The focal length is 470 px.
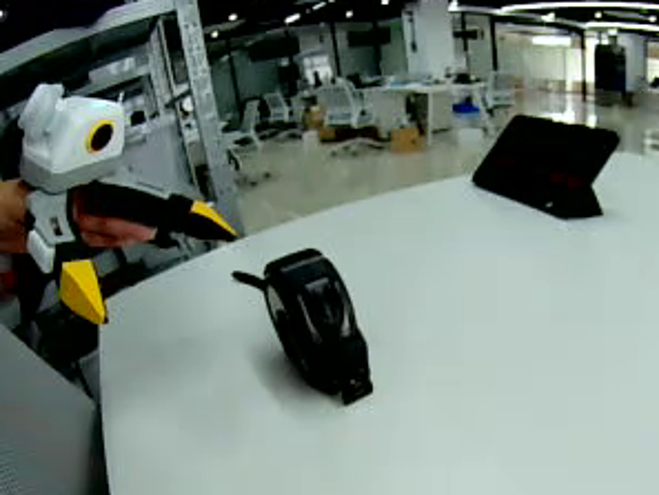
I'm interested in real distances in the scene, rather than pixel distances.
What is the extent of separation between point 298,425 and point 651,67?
21.115 feet

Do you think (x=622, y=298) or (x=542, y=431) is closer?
(x=542, y=431)

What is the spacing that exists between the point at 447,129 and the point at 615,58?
2654 mm

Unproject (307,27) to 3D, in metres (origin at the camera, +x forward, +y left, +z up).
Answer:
(5.832, 0.381, 2.986)

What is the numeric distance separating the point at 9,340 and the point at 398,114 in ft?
15.326

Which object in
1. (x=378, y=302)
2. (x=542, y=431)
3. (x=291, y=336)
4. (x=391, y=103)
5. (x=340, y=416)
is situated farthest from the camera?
(x=391, y=103)

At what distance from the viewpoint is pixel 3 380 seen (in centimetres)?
28.4

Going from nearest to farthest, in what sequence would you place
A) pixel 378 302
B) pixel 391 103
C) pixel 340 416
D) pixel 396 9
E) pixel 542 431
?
1. pixel 542 431
2. pixel 340 416
3. pixel 378 302
4. pixel 391 103
5. pixel 396 9

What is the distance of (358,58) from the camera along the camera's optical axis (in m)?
6.006

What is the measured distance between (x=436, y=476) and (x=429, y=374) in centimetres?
8.9

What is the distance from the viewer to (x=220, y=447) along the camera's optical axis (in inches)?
10.95

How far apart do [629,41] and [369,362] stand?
653.0 centimetres

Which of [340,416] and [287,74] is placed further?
[287,74]

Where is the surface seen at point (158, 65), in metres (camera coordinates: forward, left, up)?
(1.481, 0.591, 0.663)

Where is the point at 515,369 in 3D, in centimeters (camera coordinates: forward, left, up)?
(29.2, -12.6, -7.9)

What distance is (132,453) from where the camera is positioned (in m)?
0.295

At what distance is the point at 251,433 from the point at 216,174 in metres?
0.940

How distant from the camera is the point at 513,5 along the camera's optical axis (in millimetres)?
5415

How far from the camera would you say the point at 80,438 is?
328 mm

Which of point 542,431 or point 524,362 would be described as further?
point 524,362

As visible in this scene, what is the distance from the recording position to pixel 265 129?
5.805 metres

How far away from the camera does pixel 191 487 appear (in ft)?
0.827

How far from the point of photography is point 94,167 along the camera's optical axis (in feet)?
1.086
